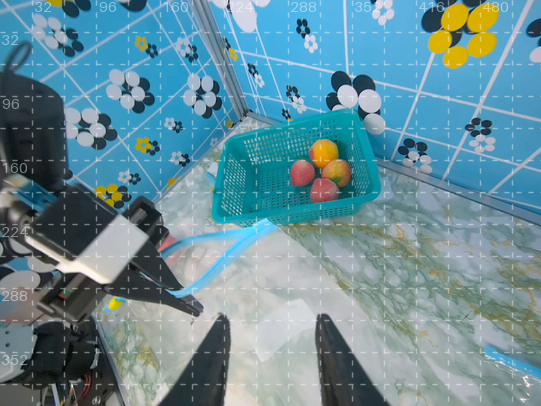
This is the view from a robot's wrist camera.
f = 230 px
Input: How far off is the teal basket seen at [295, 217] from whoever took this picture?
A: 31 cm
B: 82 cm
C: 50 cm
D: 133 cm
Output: C
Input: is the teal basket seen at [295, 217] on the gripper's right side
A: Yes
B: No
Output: A
